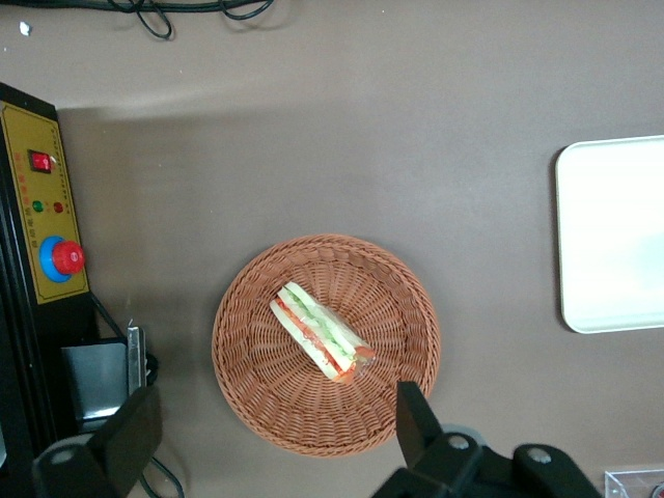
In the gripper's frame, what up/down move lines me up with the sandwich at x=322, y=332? 0.093 metres down
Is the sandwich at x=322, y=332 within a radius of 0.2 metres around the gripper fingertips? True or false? False
